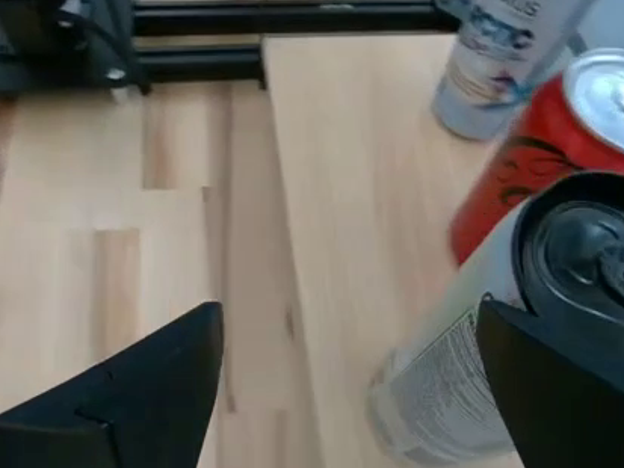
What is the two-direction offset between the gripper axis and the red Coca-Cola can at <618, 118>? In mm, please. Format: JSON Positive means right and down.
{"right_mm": 101, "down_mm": -34}

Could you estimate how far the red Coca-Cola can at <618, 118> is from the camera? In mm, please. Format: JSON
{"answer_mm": 175}

